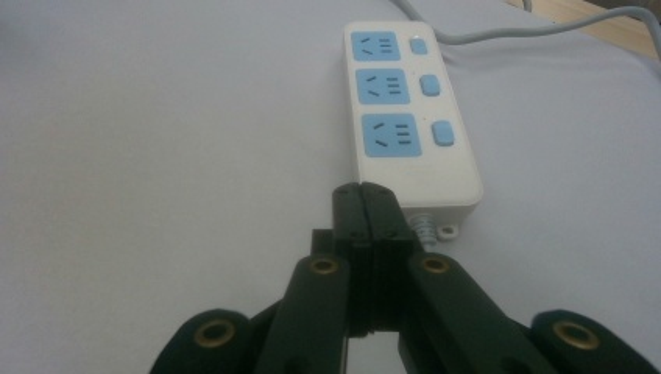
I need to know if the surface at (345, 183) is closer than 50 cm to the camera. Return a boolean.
true
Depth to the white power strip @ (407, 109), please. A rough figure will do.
about 22 cm
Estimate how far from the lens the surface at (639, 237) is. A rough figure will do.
about 21 cm
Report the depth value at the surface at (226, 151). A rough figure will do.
about 24 cm
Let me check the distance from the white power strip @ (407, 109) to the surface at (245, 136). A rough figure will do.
about 11 cm
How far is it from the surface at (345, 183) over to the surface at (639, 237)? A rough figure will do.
about 19 cm
